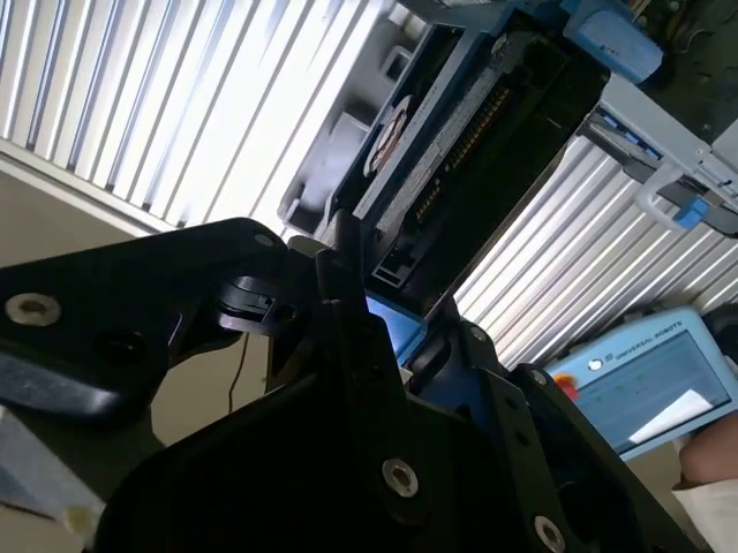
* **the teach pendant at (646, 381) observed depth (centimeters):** 57.5
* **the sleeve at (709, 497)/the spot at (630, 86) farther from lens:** sleeve at (709, 497)
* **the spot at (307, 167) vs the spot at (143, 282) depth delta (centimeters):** 37.9
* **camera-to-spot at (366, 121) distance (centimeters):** 40.9
